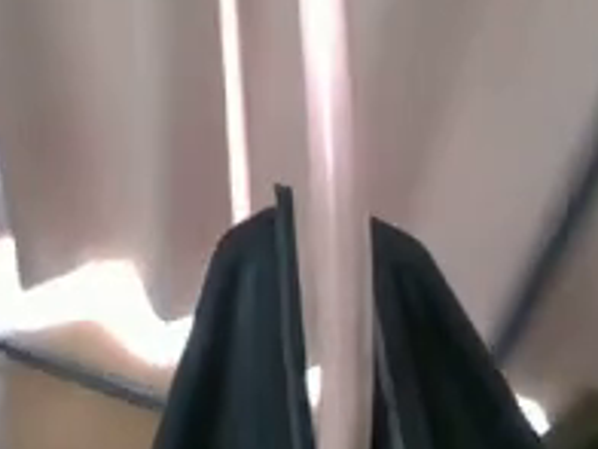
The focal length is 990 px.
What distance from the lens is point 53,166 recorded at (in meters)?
1.10

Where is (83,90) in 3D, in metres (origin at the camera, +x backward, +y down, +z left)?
(-0.991, -0.133, 0.216)

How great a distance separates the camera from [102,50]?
0.95m

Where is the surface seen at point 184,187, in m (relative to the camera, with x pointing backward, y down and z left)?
(-1.081, -0.038, 0.126)

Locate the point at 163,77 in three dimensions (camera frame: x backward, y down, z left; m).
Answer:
(-0.959, -0.139, 0.131)

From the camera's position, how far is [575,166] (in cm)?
96.6

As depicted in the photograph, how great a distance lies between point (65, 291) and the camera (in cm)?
119.4

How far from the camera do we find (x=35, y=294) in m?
1.19

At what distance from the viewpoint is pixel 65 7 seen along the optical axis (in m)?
0.91

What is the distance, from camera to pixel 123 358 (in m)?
1.16

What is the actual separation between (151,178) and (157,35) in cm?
20.7

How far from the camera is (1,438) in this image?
3.552 feet

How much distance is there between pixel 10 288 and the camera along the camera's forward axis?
3.894ft
